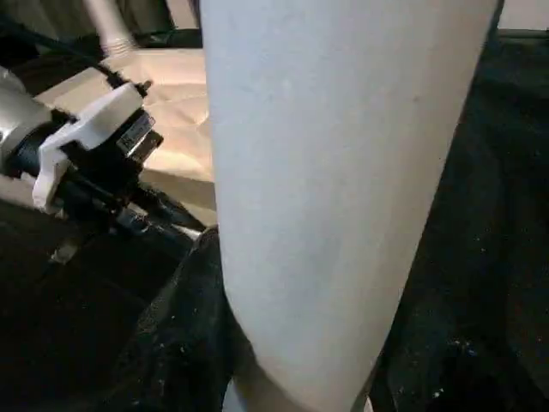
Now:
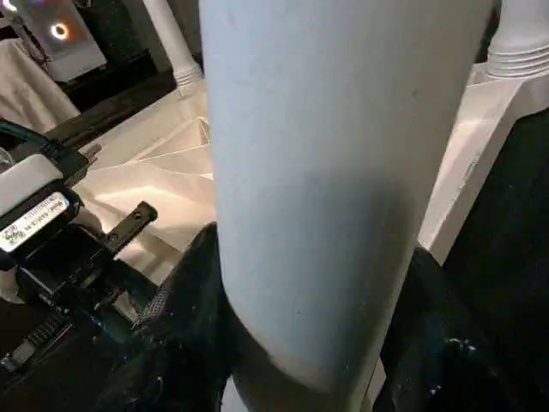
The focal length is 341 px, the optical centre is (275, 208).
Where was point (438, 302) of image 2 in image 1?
on the gripper
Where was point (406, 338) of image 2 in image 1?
on the gripper
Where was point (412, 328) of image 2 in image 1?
on the gripper
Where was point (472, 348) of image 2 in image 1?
on the gripper
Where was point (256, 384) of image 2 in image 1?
on the gripper
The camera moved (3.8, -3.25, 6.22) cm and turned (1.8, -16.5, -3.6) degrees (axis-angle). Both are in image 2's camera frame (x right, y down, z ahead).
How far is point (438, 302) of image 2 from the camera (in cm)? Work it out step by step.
Same point in image 1: it moves with the camera, so can't triangulate
Estimated depth ≈ 6.5 cm
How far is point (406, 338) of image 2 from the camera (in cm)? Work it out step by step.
Same point in image 1: it moves with the camera, so can't triangulate
Estimated depth ≈ 7.0 cm
